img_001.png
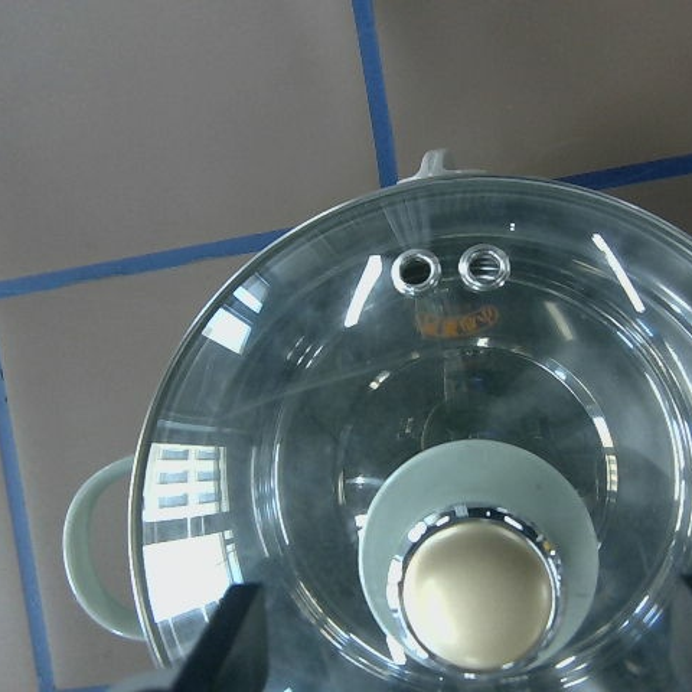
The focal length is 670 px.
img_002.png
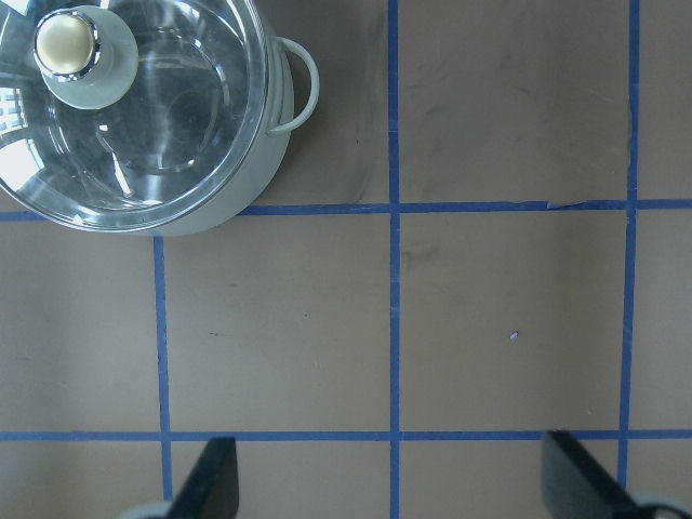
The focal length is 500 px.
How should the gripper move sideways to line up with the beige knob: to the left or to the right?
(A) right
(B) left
B
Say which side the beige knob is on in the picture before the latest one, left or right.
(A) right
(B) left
A
